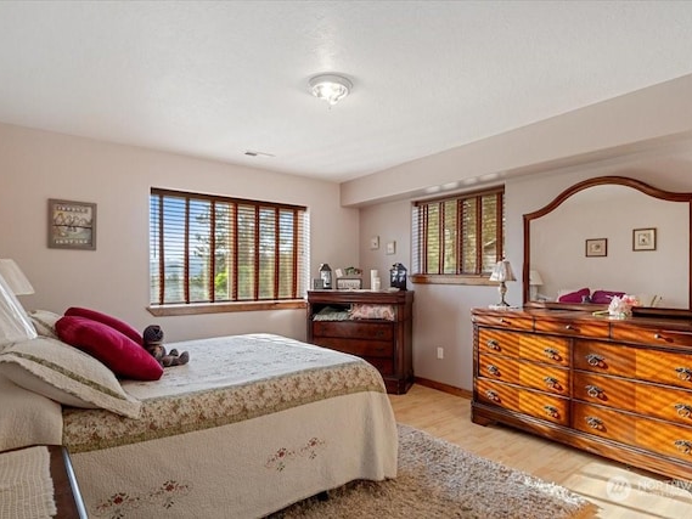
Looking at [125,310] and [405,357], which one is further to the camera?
[405,357]

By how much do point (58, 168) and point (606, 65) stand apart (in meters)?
3.89

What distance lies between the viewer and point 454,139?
11.3 feet

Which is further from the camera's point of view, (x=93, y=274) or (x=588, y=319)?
(x=93, y=274)

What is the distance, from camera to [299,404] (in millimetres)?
2058

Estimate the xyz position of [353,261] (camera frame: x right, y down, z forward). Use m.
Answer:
(0.09, 0.03, 5.25)

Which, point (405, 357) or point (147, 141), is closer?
point (147, 141)

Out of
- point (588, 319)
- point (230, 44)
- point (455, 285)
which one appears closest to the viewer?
point (230, 44)

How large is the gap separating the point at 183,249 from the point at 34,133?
1482 mm

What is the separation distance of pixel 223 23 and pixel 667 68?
2.36 metres

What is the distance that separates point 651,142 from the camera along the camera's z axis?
2.60 meters

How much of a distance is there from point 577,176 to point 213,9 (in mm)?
2835

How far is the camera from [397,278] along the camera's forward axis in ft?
15.0

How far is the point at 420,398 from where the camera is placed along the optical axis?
402 cm

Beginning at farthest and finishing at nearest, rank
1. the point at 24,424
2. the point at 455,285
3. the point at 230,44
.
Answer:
the point at 455,285, the point at 230,44, the point at 24,424

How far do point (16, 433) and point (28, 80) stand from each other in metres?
2.07

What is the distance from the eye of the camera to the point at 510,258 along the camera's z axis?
11.9 feet

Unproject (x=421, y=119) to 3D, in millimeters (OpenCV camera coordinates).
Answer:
(554, -1029, 2985)

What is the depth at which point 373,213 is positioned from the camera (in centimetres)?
509

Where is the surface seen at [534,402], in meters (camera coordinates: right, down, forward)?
(1.36, 1.03, 2.93)

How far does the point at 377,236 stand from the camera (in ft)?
16.5

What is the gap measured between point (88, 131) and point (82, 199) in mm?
558

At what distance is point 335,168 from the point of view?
4.38 m
